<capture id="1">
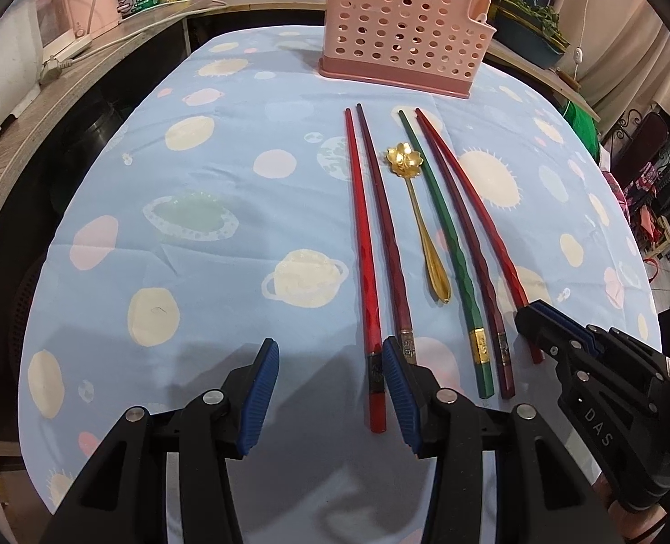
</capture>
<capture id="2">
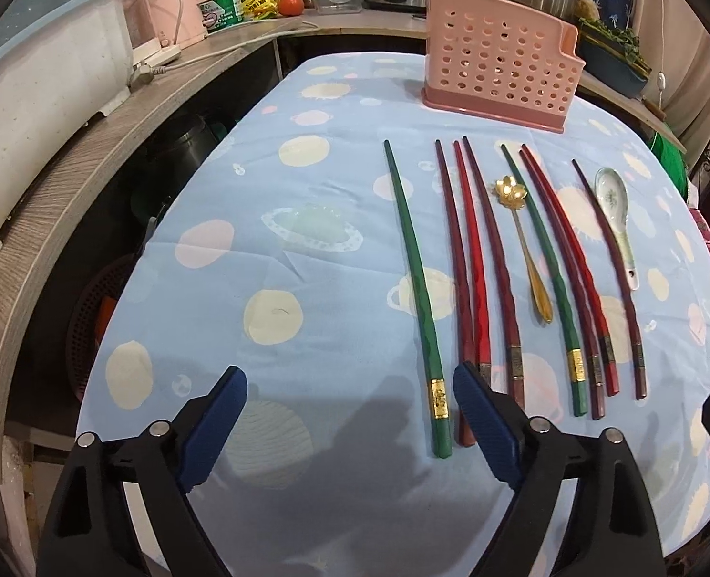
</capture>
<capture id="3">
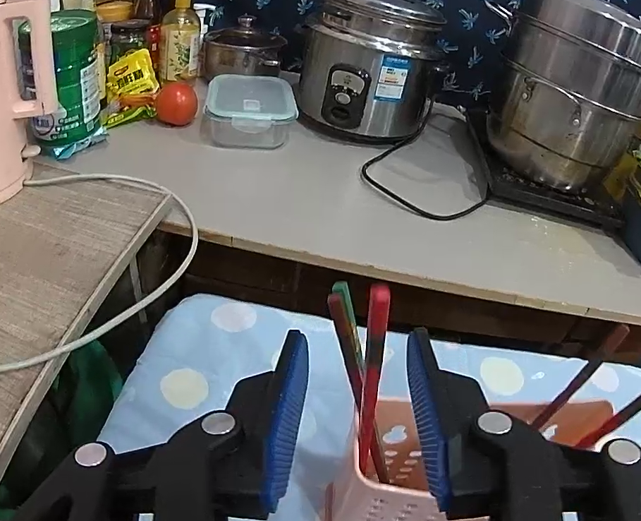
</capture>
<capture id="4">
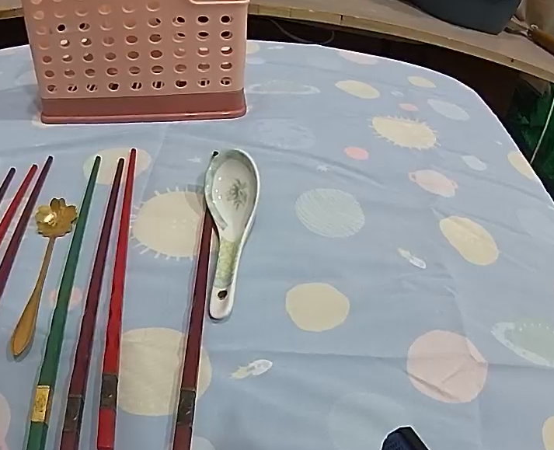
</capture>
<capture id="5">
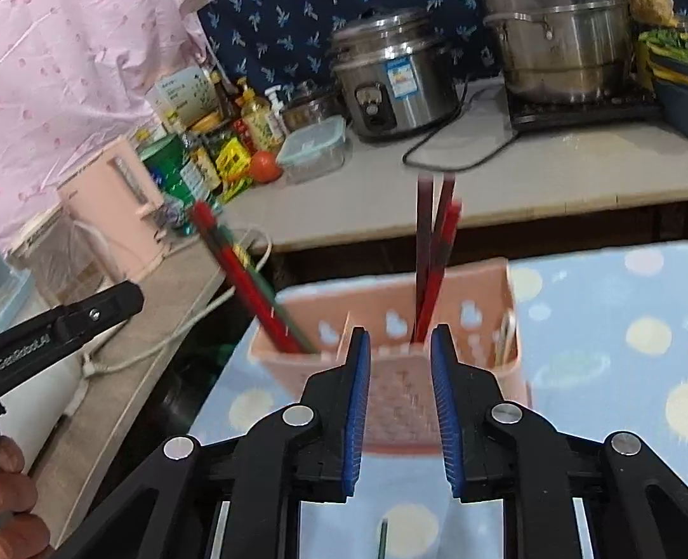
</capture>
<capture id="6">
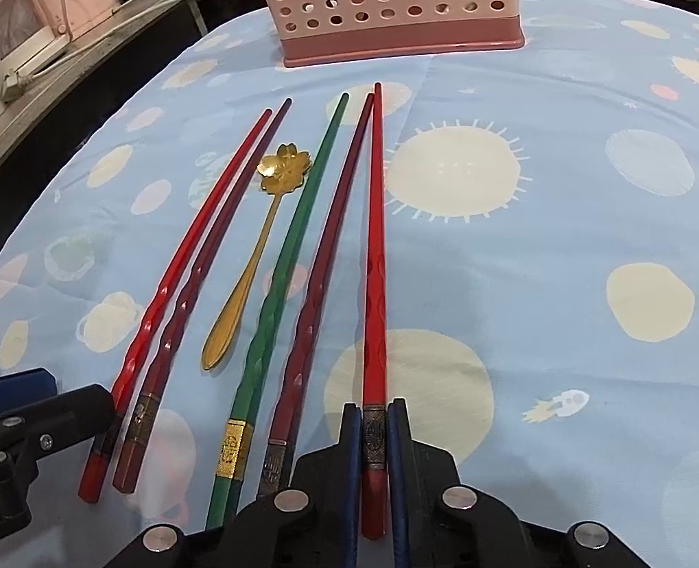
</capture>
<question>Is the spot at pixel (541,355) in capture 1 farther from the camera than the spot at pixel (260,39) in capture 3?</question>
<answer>No.</answer>
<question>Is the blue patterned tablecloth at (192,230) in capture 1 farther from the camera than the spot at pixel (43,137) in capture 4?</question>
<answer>No.</answer>
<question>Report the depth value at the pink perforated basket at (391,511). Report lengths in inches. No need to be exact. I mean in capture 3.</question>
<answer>Around 9 inches.</answer>
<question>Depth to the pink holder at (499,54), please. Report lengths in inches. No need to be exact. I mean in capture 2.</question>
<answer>Around 8 inches.</answer>
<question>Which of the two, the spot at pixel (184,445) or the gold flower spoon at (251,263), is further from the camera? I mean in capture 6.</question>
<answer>The gold flower spoon at (251,263).</answer>
